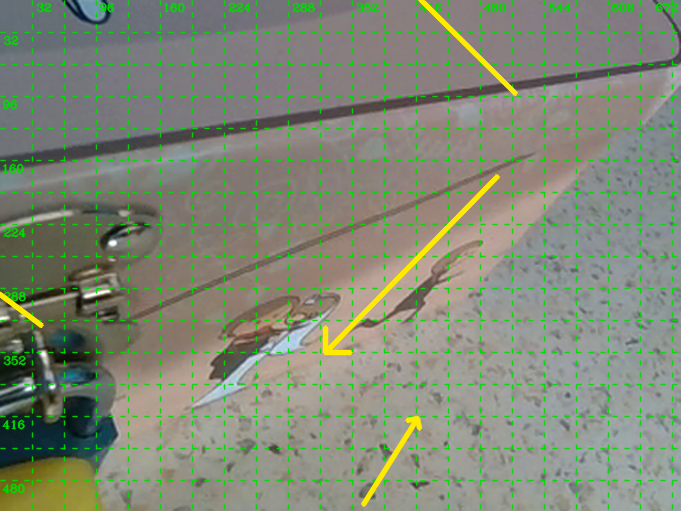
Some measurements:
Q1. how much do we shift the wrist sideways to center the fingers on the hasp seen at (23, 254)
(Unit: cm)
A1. left: 3.9 centimetres

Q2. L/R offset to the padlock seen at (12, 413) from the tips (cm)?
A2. left: 4.6 centimetres

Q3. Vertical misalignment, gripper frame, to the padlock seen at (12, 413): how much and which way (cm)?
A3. up: 2.2 centimetres

